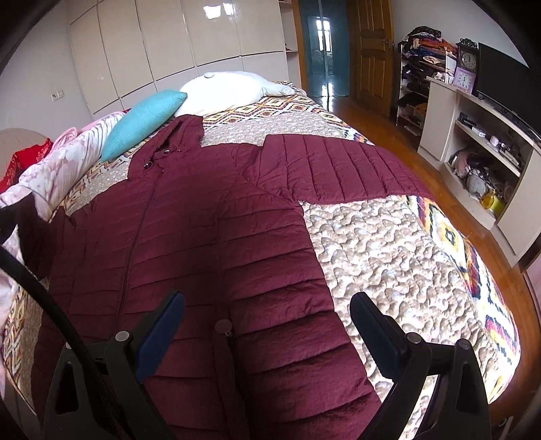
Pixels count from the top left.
<question>Order the surface at column 202, row 233 and the surface at column 394, row 158 by distance to the camera: which is closest?</question>
<answer>The surface at column 202, row 233.</answer>
<question>What's the straight distance from the surface at column 202, row 233 over to the surface at column 241, row 94 (inches)? Roughly is fine.</question>
<answer>~27 in.</answer>
<question>I need to know: is the surface at column 138, row 285 over 20 in from the camera? Yes or no?</question>
<answer>No.</answer>
<question>Tell me the distance between the camera and the surface at column 364, row 248. Give it in inches. Roughly is fine.</question>
<answer>~9 in.</answer>
<question>How much depth separates the surface at column 429, row 280 from the surface at column 241, row 94 (inches)? Roughly is fine.</question>
<answer>~19 in.</answer>
<question>Depth to the surface at column 197, row 76, please. Give it in inches. Roughly is fine.</question>
<answer>~55 in.</answer>
